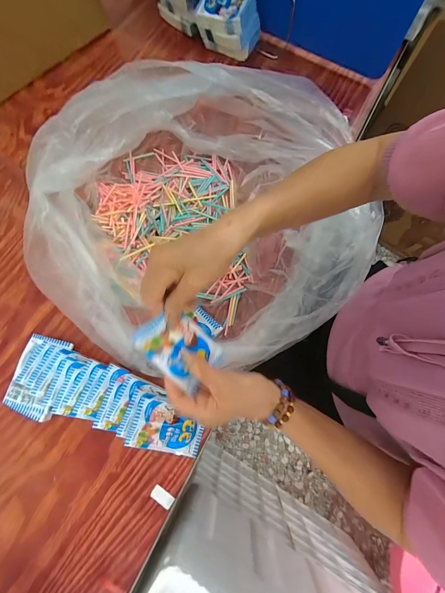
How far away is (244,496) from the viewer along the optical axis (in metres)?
0.695

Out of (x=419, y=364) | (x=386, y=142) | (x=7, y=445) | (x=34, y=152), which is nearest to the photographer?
(x=419, y=364)

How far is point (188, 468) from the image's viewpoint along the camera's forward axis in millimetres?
368

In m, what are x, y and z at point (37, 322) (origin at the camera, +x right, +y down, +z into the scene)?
(-0.311, 0.044, 0.417)

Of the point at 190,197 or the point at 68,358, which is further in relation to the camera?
the point at 190,197

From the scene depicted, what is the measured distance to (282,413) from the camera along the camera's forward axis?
28.1 centimetres

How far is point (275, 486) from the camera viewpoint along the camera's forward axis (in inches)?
34.00

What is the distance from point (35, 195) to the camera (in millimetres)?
324

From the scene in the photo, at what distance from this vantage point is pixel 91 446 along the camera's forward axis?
368 mm

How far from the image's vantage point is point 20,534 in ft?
1.107

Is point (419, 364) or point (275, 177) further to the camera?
point (275, 177)

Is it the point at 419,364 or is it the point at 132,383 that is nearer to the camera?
the point at 419,364

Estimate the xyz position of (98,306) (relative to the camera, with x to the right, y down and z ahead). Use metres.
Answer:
(-0.186, 0.015, 0.373)

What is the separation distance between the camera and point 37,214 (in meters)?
0.326

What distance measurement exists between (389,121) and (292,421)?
85.4cm

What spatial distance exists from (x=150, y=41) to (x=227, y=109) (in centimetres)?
40.4

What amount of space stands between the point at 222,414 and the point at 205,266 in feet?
0.542

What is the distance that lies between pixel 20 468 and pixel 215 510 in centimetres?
33.1

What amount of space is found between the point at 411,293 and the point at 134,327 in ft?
1.179

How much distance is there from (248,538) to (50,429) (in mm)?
385

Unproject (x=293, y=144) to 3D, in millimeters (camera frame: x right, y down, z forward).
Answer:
(120, -256, 417)

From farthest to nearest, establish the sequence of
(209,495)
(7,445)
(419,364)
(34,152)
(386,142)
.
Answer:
1. (209,495)
2. (7,445)
3. (34,152)
4. (386,142)
5. (419,364)

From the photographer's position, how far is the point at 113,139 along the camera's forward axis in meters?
0.358
